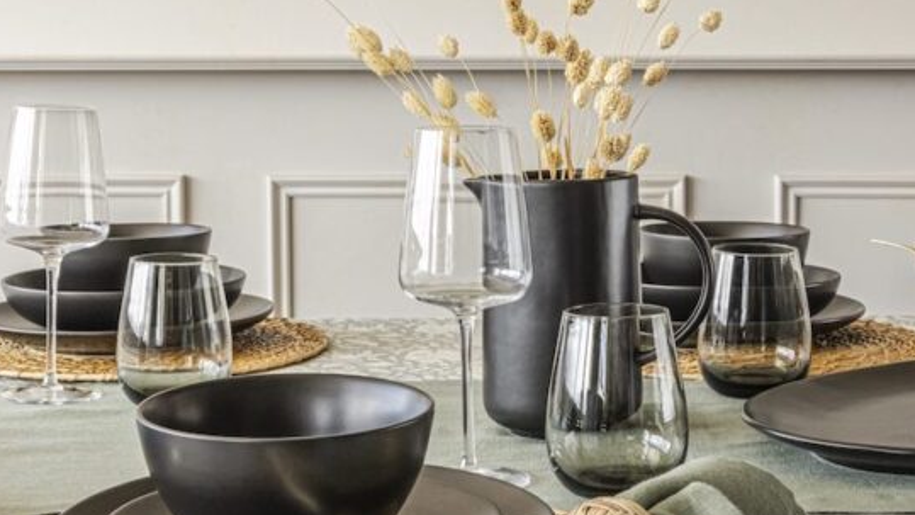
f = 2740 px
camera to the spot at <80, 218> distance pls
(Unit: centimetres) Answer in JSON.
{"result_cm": 217.1}
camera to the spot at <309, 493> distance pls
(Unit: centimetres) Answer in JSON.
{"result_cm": 143.3}
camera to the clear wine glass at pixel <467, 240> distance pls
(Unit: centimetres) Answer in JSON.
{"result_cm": 179.1}
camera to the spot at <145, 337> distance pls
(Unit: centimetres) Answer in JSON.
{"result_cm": 196.8}
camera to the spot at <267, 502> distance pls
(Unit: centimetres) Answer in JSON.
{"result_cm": 143.4}
